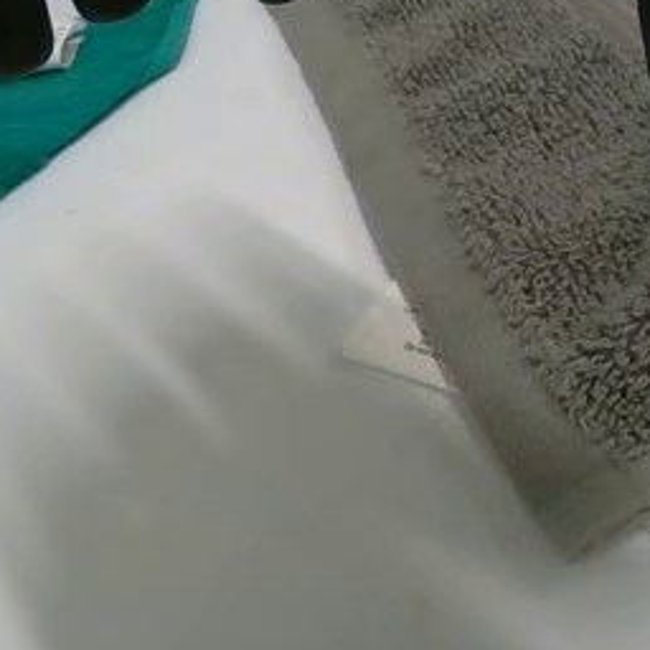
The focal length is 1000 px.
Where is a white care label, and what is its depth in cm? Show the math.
Pixel: (389, 341)
Edge pixels: (363, 365), (422, 335)
Apparent span = √((422 − 363)² + (365 − 335)²) = 66 px
Actual span ≈ 1.4 cm
Depth = focal length × actual span ÷ apparent span = 1000 × 1.4 ÷ 66 = 21.2 cm
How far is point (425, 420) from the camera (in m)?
0.202
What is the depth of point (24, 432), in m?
0.246
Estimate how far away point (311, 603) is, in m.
0.183
